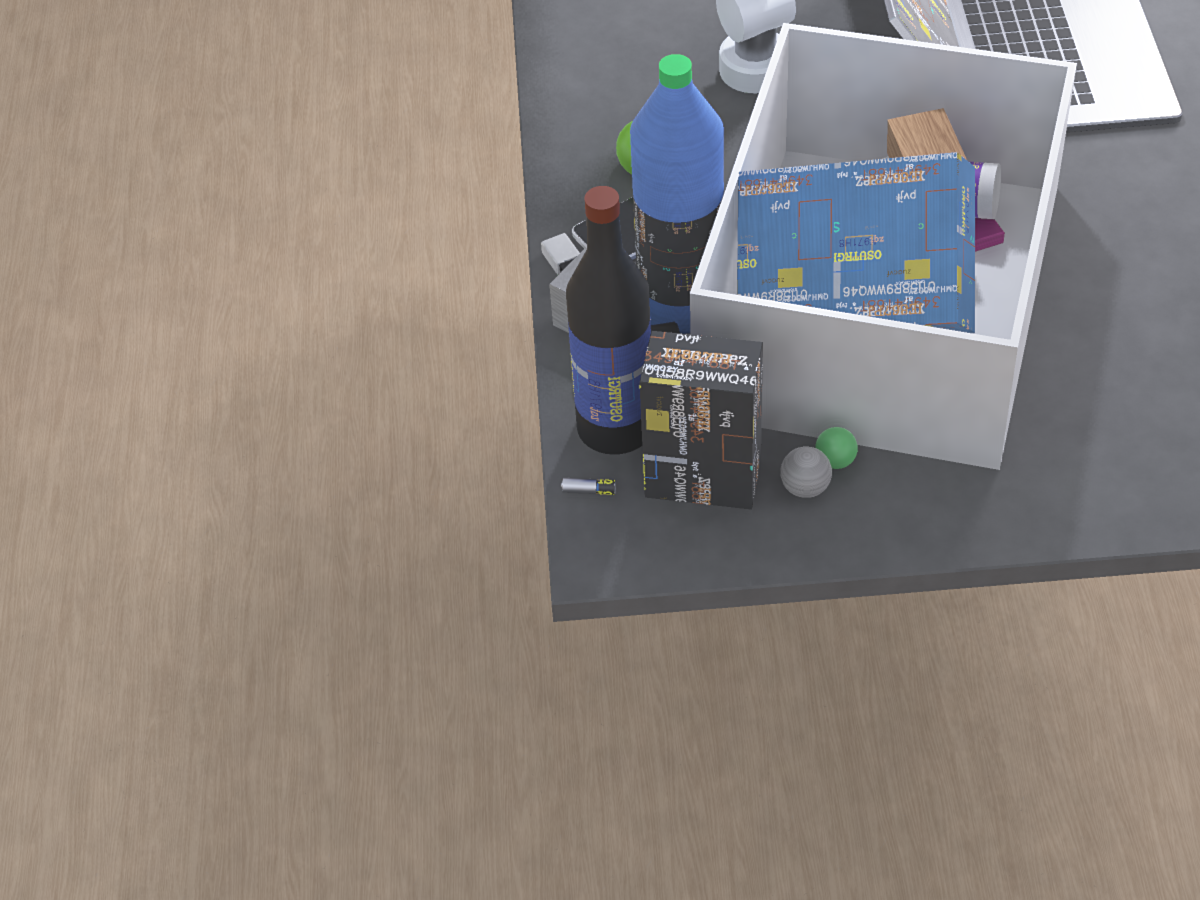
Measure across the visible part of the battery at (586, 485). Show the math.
True size: about 5.1 cm
Opposite edges: (561, 484), (615, 487)
Size in the image = sqrt((615 - 561)^2 + (487 - 484)^2) = 54 px
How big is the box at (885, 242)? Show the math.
True size: about 22.5 cm
Opposite edges: (737, 242), (974, 242)
Size in the image = 974 - 737 = 237 px
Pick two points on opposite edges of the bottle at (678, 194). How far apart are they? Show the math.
True size: about 8.6 cm
Opposite edges: (633, 194), (723, 194)
Size in the image = 723 - 633 = 90 px
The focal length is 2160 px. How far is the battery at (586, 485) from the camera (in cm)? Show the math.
Distance from the camera = focal length * true size / size in the image = 2160 * 5.1 / 54 = 204.0 cm
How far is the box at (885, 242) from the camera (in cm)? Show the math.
Distance from the camera = focal length * true size / size in the image = 2160 * 22.5 / 237 = 205.1 cm
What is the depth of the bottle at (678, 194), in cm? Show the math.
Distance from the camera = focal length * true size / size in the image = 2160 * 8.6 / 90 = 206.4 cm
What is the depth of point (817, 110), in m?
2.29
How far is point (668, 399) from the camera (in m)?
1.93
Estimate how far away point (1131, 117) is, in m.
2.34
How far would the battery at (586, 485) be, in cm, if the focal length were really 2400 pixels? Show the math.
Distance from the camera = focal length * true size / size in the image = 2400 * 5.1 / 54 = 226.7 cm
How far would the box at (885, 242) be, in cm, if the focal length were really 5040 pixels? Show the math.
Distance from the camera = focal length * true size / size in the image = 5040 * 22.5 / 237 = 478.5 cm
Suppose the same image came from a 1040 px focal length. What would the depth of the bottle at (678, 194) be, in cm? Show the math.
Distance from the camera = focal length * true size / size in the image = 1040 * 8.6 / 90 = 99.4 cm
